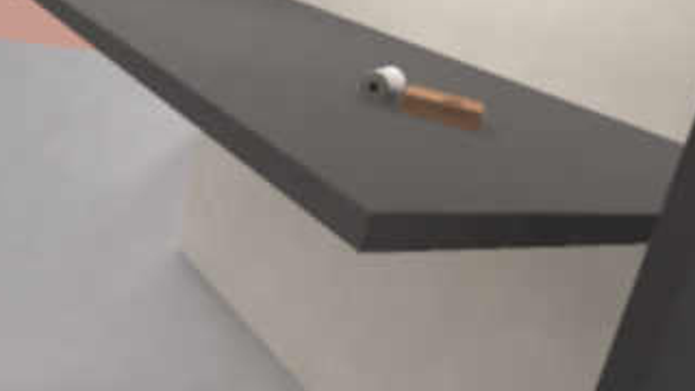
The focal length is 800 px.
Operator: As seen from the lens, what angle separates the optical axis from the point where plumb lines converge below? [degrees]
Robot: 73 deg.
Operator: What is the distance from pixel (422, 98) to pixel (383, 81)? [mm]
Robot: 47 mm.
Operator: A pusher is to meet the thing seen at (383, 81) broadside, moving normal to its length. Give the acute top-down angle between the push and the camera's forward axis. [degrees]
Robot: 69 deg.
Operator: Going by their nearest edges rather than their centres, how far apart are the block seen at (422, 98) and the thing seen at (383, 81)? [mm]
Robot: 8 mm.
